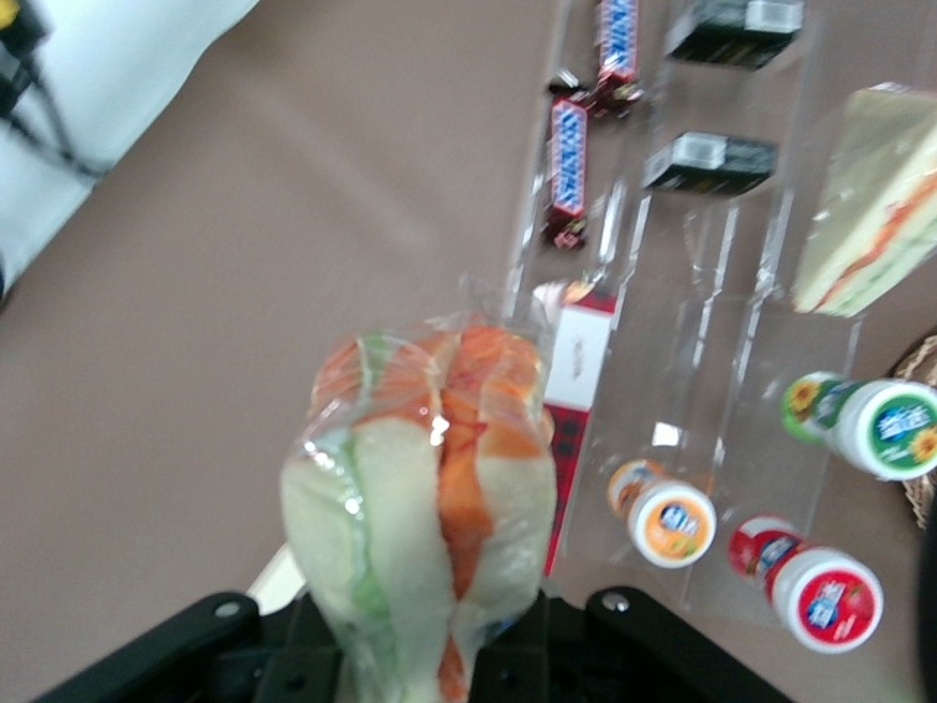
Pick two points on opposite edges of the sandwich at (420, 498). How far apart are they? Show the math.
Actual size ≈ 4.7 cm
Edge pixels: (280, 498), (555, 498)
Size in pixels = 555 - 280 = 275 px
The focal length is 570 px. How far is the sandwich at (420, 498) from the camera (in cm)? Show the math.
Depth = focal length * actual size / size in pixels = 570 * 4.7 / 275 = 9.7 cm
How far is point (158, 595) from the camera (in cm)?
56.0
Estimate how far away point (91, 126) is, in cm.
48.9
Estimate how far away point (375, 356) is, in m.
0.116
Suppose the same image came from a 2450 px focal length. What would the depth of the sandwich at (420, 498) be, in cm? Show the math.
Depth = focal length * actual size / size in pixels = 2450 * 4.7 / 275 = 41.9 cm
